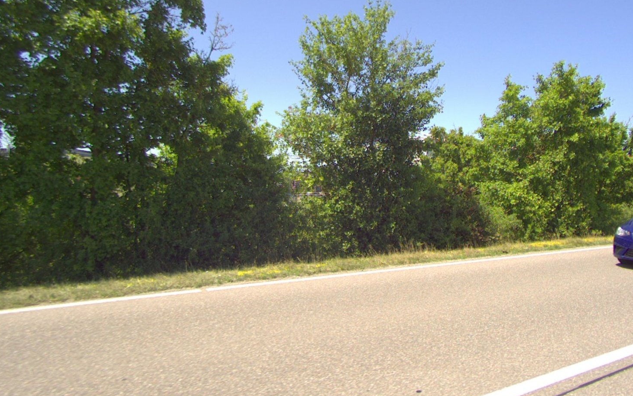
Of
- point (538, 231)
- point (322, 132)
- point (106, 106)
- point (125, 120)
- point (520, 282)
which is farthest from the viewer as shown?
point (538, 231)

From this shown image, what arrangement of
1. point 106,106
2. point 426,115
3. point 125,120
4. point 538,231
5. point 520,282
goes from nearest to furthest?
point 520,282, point 125,120, point 106,106, point 426,115, point 538,231

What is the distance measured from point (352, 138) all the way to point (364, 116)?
60 centimetres

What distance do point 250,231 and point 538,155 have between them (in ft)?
35.4

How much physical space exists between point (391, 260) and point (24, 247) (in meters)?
6.57

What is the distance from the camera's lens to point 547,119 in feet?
48.0

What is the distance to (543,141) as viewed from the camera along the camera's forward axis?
16351 mm

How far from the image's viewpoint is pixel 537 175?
574 inches

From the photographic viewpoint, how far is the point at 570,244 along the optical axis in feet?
36.5

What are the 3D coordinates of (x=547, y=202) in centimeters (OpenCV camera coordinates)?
(776, 14, 1458)

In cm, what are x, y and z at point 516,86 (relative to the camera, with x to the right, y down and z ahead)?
(729, -390, 1571)

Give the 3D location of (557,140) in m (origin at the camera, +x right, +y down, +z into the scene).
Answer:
(8.41, -1.94, 15.13)

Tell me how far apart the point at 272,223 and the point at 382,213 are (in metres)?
2.97

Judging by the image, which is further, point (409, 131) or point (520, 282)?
point (409, 131)

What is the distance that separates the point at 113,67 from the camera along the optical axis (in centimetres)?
720

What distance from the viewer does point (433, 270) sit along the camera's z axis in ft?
24.9

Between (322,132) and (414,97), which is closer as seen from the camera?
(322,132)

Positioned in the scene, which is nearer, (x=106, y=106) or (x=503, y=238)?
(x=106, y=106)

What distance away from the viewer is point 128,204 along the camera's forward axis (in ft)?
26.1

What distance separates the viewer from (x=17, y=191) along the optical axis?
6.96 metres

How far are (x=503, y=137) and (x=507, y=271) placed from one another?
8.74m

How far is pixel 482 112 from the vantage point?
1767 cm

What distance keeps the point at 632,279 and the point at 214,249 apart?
738 centimetres
